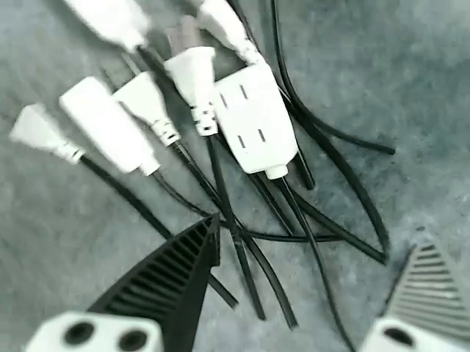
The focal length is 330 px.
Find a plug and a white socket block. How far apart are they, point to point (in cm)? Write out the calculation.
Plug: at (89, 103), depth: about 18.4 cm
White socket block: at (253, 120), depth: about 17.3 cm
Offset across the image: about 9.1 cm
Depth offset = 18.4 - 17.3 = 1.1 cm
Total distance = sqrt(offset across the image^2 + depth offset^2) = sqrt(9.1^2 + 1.1^2) = 9.2 cm
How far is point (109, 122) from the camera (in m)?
0.186
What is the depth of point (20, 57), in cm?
19.5
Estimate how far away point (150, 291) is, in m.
0.091
